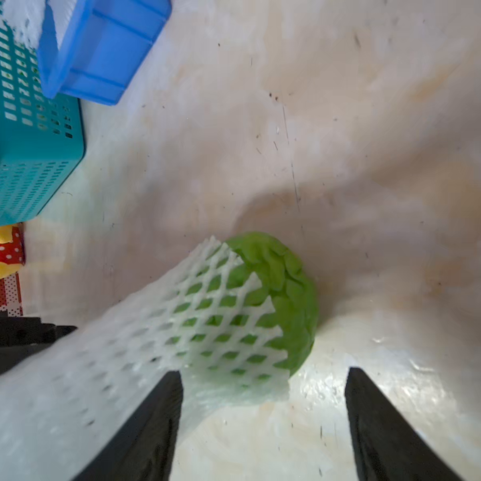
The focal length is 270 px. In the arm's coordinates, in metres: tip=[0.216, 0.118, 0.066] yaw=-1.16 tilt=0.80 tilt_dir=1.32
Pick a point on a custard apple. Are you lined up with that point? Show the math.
Custard apple: pixel (281, 292)
Going straight down, the gripper lands at: (316, 350)
Offset right in the image: about -0.010 m
Offset up in the image: about 0.027 m
Image right, in the arm's axes = (cos(yaw), sin(yaw)) = (cos(-1.16), sin(-1.16)) = (0.399, -0.917)
Image up, in the arm's axes = (-sin(yaw), cos(yaw)) = (0.917, 0.399)
Move = offset right * image right + offset up * image up = -0.010 * (0.399, -0.917) + 0.027 * (0.917, 0.399) = (0.021, 0.020) m
Target = tip + move = (0.216, 0.118) + (0.021, 0.020) = (0.237, 0.138) m
Length of the move = sqrt(0.021^2 + 0.020^2) = 0.029 m
Lined up (within 0.02 m)? 0.029 >= 0.02, so no
